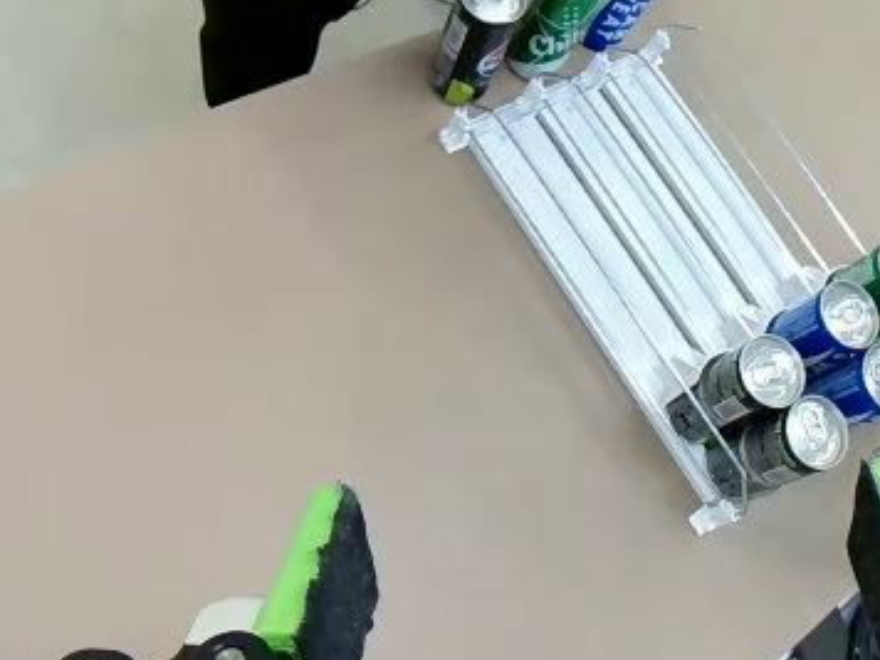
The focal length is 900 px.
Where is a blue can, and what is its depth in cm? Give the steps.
Location: (831, 325)
Opposite edges: (810, 299), (849, 360)
Span in pixels = √((849 − 810)² + (360 − 299)²) = 72 px
Actual span ≈ 5.2 cm
Distance = focal length × actual span ÷ span in pixels = 900 × 5.2 ÷ 72 = 65.0 cm
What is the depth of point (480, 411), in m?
0.640
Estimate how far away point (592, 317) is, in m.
0.693
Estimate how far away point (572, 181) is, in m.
0.740
